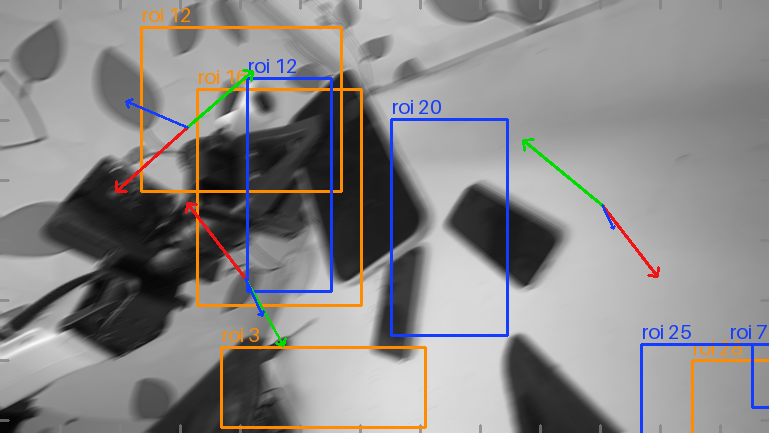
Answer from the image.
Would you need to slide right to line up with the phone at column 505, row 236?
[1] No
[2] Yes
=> 2
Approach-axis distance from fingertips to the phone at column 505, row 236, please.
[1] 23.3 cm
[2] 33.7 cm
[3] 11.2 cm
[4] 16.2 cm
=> 1
